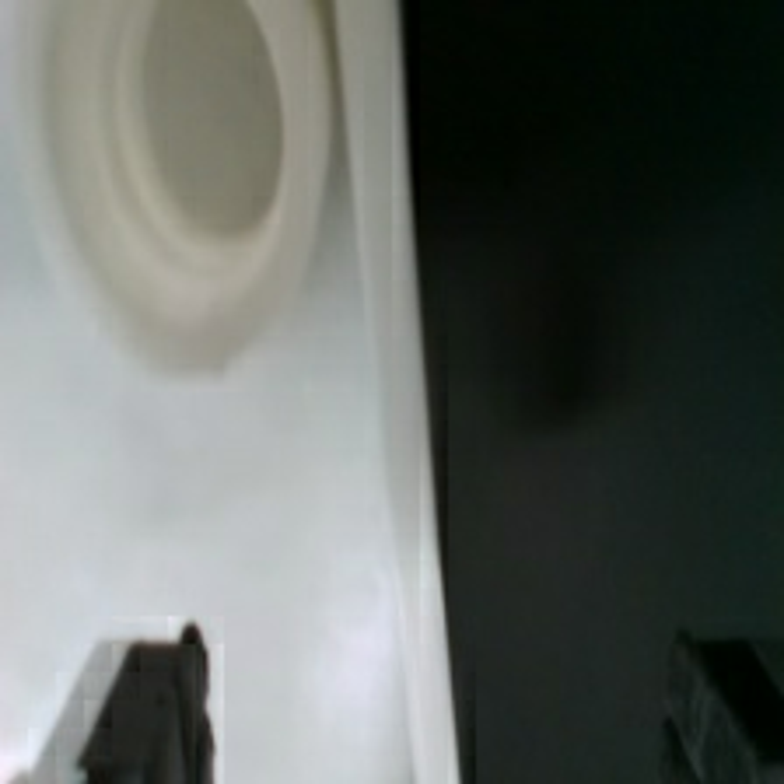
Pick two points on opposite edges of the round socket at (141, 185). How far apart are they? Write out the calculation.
Physical span ≈ 4.8 cm
Edge pixels: (29, 185), (323, 185)
Span in pixels = 323 − 29 = 294 px
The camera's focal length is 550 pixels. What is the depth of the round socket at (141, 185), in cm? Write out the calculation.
Distance = focal length × physical span ÷ span in pixels = 550 × 4.8 ÷ 294 = 9.0 cm
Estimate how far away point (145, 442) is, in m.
0.10
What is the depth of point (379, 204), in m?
0.10
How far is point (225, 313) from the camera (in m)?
0.10
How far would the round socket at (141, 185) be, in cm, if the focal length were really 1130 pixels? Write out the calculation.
Distance = focal length × physical span ÷ span in pixels = 1130 × 4.8 ÷ 294 = 18.4 cm
